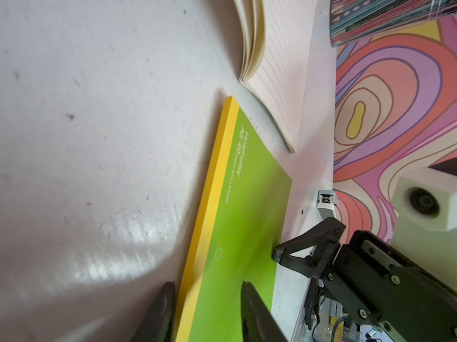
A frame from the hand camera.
What 3D move, in the hand's own frame, puts the fingertips on the yellow spine strip seen at (213, 195) in cm? Round it. Count right and up and forward as positive. Answer: 0, 3, 3
